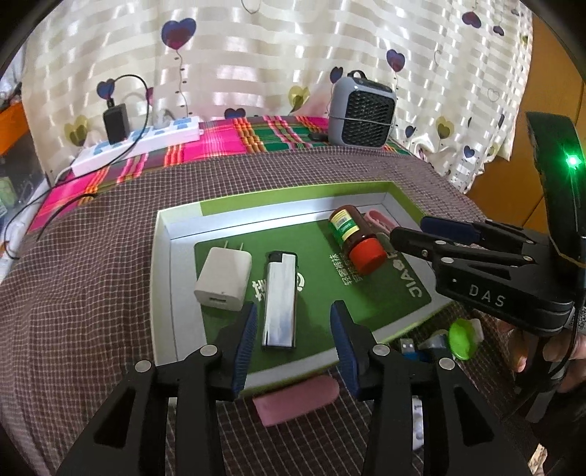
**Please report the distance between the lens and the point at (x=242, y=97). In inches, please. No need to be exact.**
15 in

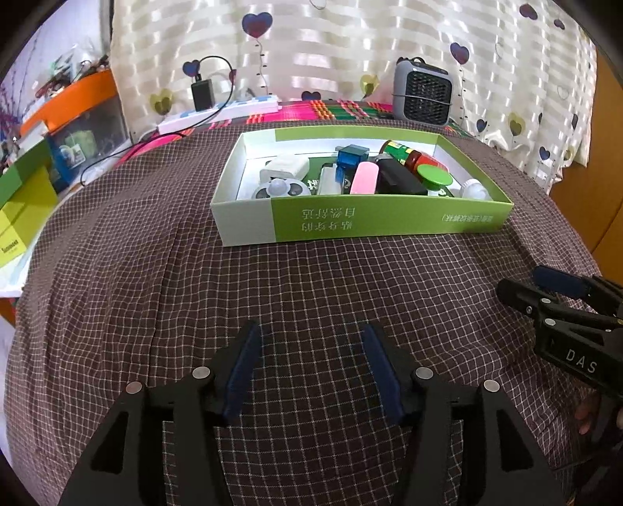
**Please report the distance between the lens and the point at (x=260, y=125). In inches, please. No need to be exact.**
13 in

